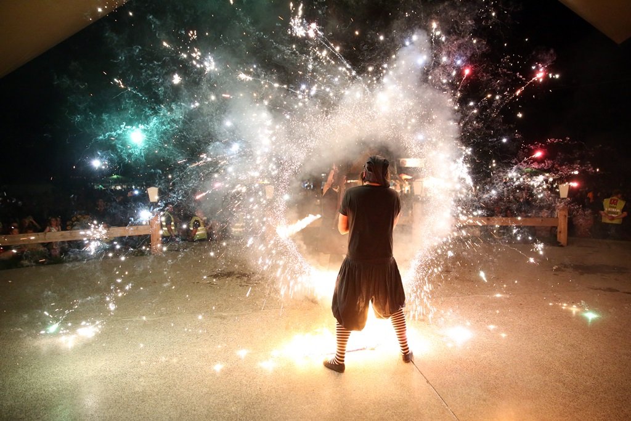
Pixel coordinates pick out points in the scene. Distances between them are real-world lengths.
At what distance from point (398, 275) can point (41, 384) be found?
3.05m

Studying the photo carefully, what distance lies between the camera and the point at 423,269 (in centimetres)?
593

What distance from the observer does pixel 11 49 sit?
5.07 meters

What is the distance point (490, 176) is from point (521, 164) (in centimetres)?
180

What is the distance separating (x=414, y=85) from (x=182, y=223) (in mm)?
6947

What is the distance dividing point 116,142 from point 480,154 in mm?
14707

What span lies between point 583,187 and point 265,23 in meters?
12.3

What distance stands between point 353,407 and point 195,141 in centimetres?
1154

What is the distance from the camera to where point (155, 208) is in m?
9.09

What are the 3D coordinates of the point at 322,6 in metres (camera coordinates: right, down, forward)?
(0.14, -3.95, 6.29)

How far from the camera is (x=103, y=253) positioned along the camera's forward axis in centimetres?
752

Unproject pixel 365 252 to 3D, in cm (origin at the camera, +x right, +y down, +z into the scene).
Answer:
(40, 34, 265)

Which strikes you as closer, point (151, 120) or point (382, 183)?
point (382, 183)

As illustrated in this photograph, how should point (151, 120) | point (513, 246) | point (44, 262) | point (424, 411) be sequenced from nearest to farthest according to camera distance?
point (424, 411) → point (44, 262) → point (513, 246) → point (151, 120)

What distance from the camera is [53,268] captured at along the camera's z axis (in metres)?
6.36

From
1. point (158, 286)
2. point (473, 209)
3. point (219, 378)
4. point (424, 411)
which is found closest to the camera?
point (424, 411)

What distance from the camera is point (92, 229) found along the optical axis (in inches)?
281

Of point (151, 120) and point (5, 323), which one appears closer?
point (5, 323)

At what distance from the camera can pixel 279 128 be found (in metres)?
7.82

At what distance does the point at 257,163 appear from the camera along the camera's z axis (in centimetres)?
984

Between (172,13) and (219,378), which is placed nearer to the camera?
(219,378)

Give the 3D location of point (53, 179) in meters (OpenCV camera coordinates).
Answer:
(-11.08, -1.31, 13.77)

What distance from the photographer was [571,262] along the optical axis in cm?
654
